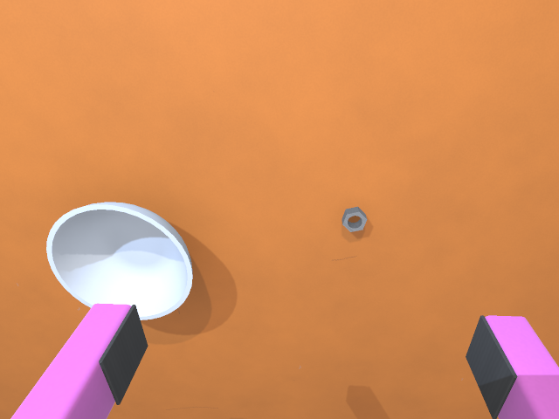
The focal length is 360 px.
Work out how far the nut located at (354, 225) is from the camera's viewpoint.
21.6 centimeters
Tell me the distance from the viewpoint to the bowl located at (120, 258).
24.1 centimeters
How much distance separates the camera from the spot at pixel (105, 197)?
22.4 centimeters
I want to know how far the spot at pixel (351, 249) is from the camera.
22.9 centimeters
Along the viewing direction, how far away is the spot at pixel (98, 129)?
20.3 centimeters
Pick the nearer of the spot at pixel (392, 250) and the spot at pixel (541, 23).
the spot at pixel (541, 23)
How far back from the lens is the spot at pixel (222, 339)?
27.7 centimeters
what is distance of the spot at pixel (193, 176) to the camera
21.2 centimeters
